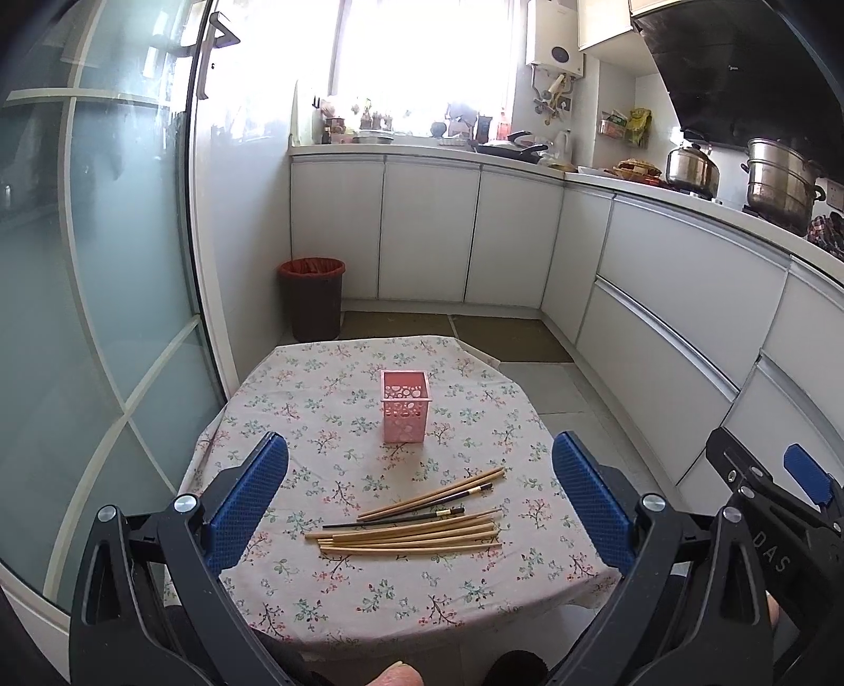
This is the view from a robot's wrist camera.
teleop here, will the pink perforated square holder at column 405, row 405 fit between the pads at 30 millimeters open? No
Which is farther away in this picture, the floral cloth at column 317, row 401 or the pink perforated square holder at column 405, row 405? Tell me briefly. I think the floral cloth.
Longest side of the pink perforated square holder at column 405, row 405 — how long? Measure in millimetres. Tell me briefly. Estimated 124 millimeters.
